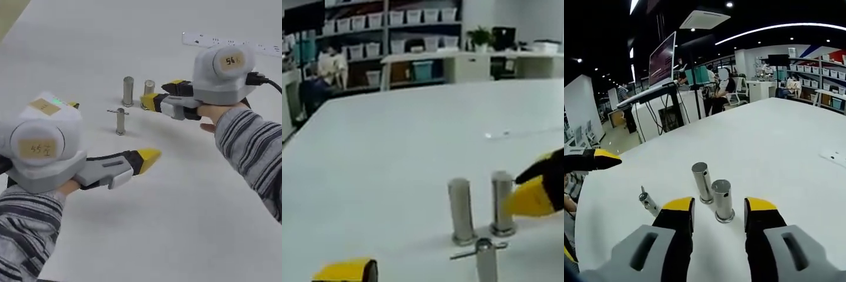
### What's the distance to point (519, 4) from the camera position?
4886 mm.

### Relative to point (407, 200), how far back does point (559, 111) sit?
My estimate is 294 mm.

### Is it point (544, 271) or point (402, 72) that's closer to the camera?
That's point (544, 271).

